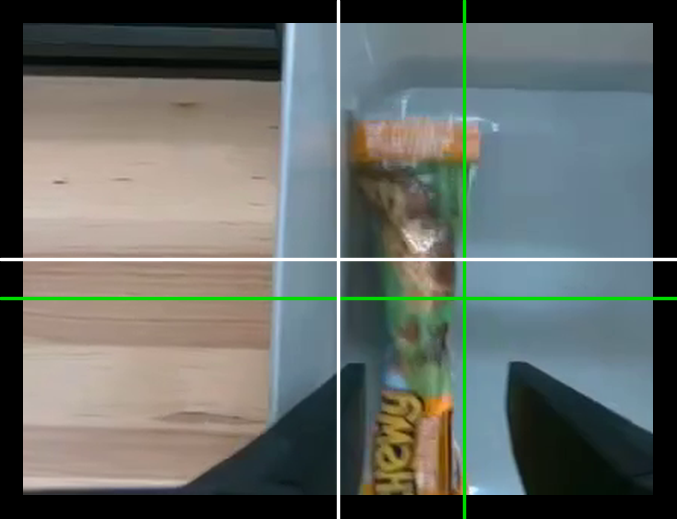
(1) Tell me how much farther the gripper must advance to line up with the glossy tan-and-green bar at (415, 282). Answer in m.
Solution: Around 0.008m
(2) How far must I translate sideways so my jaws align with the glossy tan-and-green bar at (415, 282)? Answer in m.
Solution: Left by 0.005m
